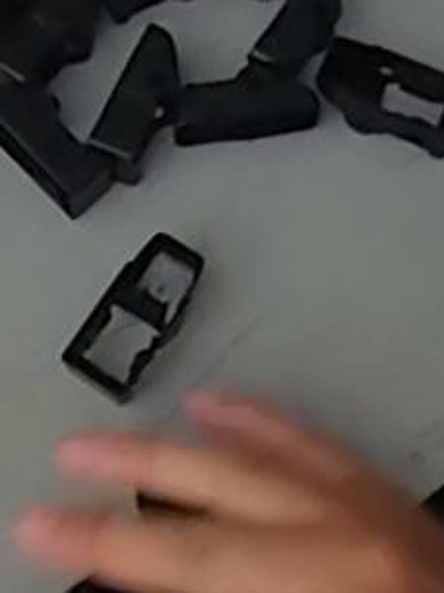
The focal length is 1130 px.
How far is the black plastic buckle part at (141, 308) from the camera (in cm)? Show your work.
Edge pixels: (187, 246), (89, 384)
True size ≈ 5.1 cm
Size in the image = sqrt((187 - 89)^2 + (384 - 246)^2) = 169 px
Depth = focal length * true size / size in the image = 1130 * 5.1 / 169 = 34.1 cm
